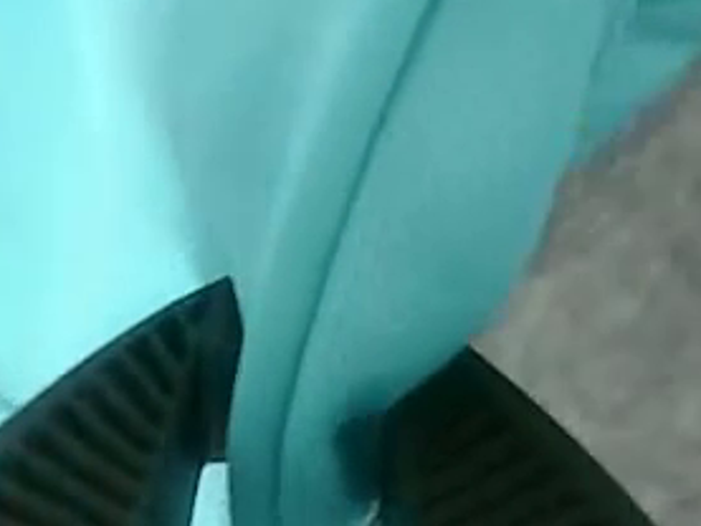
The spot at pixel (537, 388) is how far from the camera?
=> The spot at pixel (537, 388) is at a depth of 21.9 centimetres.
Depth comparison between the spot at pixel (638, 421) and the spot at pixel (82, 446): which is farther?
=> Of the pair the spot at pixel (638, 421) and the spot at pixel (82, 446), the one farther out is the spot at pixel (638, 421).
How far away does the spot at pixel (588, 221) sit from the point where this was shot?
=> In this image, the depth of the spot at pixel (588, 221) is roughly 20.7 centimetres.
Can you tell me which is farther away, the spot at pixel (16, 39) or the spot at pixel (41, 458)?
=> Of the spot at pixel (16, 39) and the spot at pixel (41, 458), the one with the larger depth is the spot at pixel (16, 39).
